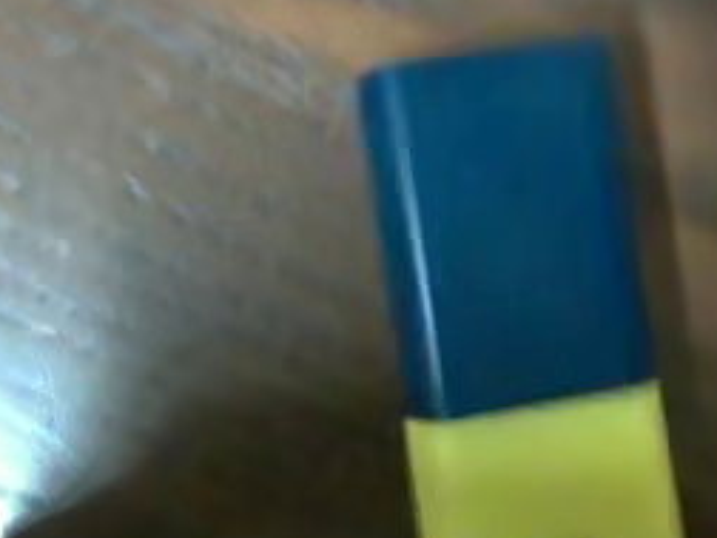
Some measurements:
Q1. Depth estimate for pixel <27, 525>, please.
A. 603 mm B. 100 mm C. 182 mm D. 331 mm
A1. B

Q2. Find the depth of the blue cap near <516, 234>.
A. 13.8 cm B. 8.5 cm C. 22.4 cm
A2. B

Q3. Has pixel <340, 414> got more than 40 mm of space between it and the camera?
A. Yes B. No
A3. A

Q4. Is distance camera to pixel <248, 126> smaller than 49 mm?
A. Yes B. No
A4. B

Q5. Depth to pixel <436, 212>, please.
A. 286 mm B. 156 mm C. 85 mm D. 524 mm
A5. C

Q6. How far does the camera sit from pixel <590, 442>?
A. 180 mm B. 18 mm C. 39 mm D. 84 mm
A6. D

